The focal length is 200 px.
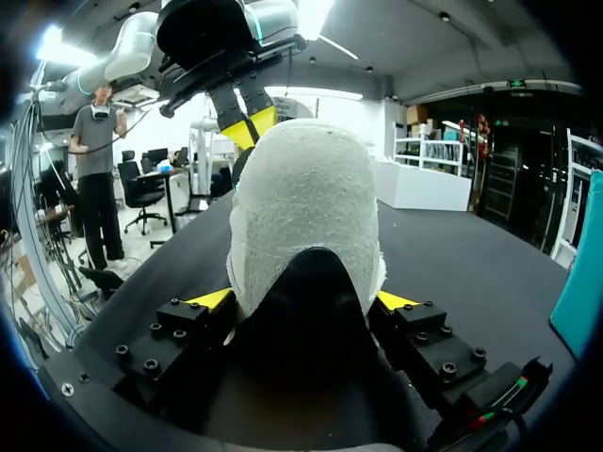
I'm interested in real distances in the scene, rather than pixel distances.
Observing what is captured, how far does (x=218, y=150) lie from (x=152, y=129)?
7.537 feet

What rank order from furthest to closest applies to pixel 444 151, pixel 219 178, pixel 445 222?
pixel 219 178, pixel 444 151, pixel 445 222

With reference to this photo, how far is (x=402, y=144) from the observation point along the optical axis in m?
4.347

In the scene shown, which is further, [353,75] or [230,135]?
[353,75]

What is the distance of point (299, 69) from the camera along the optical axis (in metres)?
3.784

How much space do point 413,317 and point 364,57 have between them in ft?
16.609

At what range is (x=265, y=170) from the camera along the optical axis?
7.8 cm

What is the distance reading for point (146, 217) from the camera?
211.6 cm

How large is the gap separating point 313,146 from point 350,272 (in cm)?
5.4

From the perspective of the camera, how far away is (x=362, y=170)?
78 mm

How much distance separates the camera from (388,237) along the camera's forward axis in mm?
266

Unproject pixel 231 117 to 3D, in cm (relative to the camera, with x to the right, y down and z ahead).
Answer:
(-5.5, -8.0, 13.0)

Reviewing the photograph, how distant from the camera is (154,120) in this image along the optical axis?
371.2 cm

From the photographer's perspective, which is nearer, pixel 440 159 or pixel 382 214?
pixel 382 214

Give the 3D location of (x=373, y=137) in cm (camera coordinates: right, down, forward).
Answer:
(180.7, -219.3, 457.1)

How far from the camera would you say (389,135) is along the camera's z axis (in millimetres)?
4444

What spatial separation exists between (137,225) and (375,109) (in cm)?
567.9

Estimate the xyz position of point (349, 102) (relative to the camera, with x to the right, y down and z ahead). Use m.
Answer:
(1.155, -3.025, 4.276)

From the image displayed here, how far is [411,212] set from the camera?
15.90 inches

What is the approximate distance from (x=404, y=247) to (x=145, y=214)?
9.689ft

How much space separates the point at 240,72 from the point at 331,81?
5.118 m

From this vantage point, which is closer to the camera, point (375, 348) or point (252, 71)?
point (375, 348)

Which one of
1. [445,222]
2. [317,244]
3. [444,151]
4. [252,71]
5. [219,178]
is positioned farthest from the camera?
[219,178]
